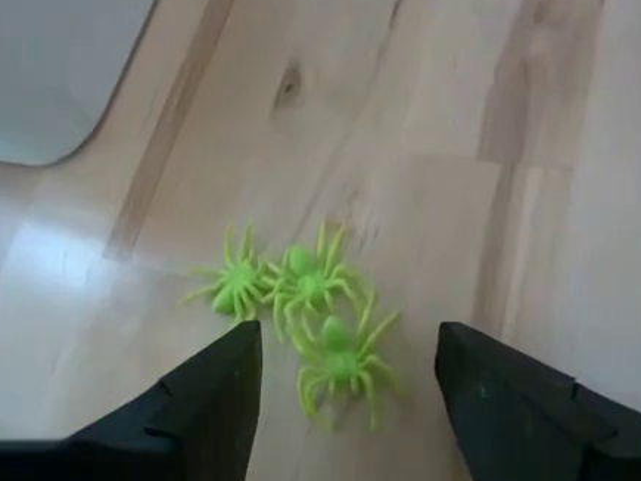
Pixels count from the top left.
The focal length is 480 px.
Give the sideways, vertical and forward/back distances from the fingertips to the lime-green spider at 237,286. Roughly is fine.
You'd move 1 inch to the left, 0 inches up and 1 inch forward.
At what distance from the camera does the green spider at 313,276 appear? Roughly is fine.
The green spider at 313,276 sits about 5 inches away.
